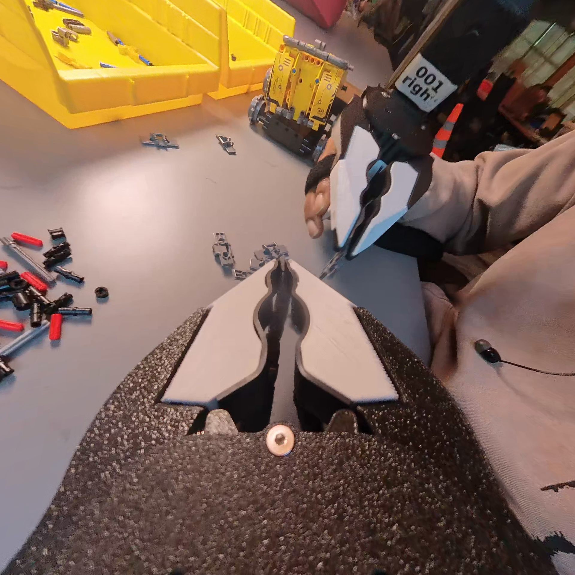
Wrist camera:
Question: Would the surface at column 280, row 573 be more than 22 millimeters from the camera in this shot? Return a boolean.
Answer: True

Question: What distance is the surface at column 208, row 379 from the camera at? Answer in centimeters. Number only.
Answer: 7

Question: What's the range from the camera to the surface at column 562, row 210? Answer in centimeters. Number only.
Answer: 27

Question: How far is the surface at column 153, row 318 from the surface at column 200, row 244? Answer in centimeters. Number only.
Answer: 8

